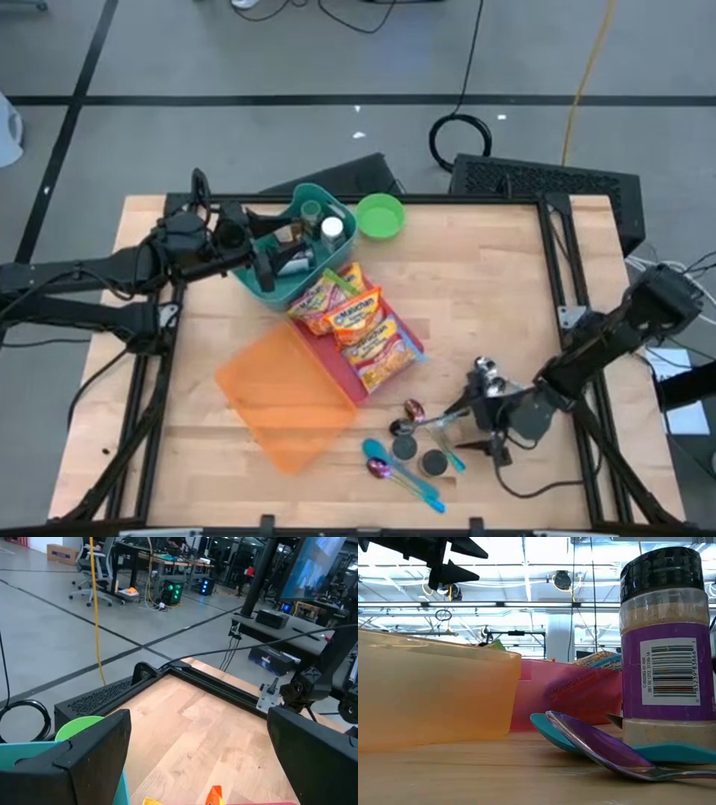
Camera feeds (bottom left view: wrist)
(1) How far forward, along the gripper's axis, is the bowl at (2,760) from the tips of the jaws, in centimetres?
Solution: 12.4
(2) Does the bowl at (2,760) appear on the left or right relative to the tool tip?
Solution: left
